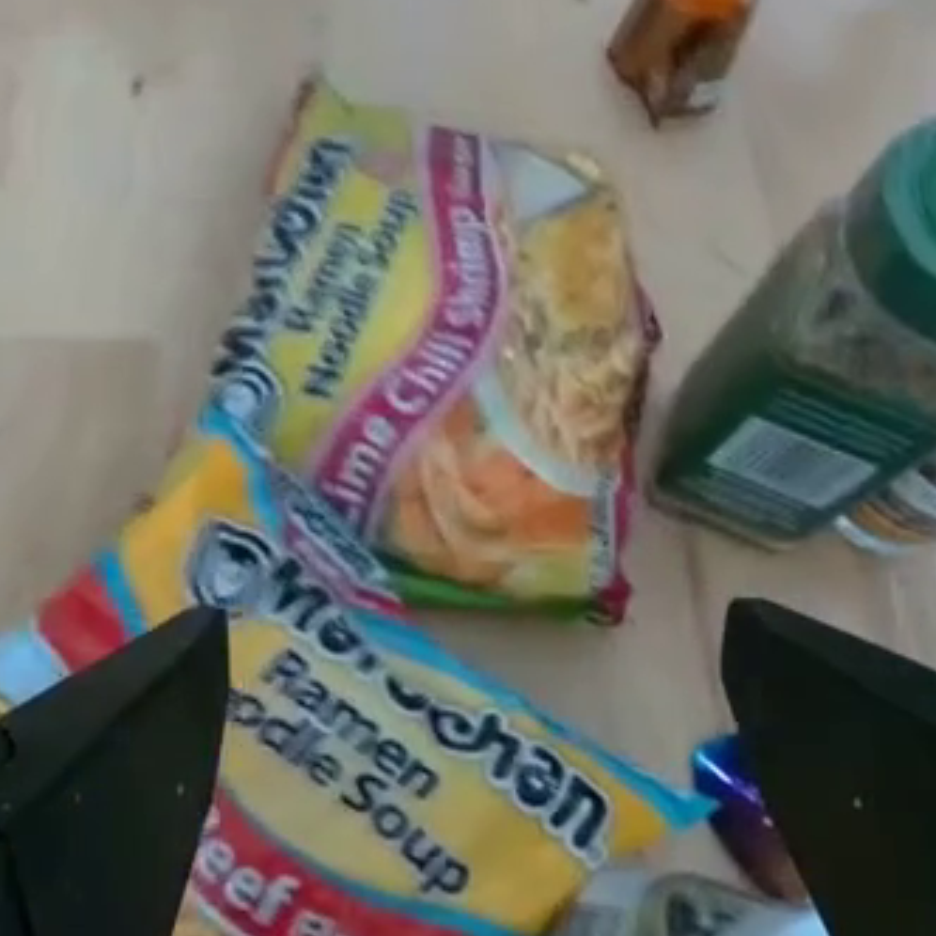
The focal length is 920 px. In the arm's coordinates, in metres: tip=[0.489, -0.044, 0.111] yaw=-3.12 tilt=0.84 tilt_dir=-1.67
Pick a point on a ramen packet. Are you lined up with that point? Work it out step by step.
Ramen packet: pixel (444, 334)
Going straight down, the gripper lands at: (398, 735)
Gap right in the picture ≈ 0.013 m
Gap up in the picture ≈ 0.094 m
Picture right, in the arm's axes = (cos(yaw), sin(yaw)) = (cos(-3.12), sin(-3.12)) = (-1.000, -0.022)
Picture up, in the arm's axes = (-sin(yaw), cos(yaw)) = (0.022, -1.000)
Move = gap right × picture right + gap up × picture up = 0.013 × (-1.000, -0.022) + 0.094 × (0.022, -1.000) = (-0.011, -0.094) m
Target = tip + move = (0.489, -0.044) + (-0.011, -0.094) = (0.478, -0.138) m
Length of the move = √((-0.011)² + (-0.094)²) = 0.095 m
Lined up (within 0.02 m)? 0.095 ≥ 0.02, so no
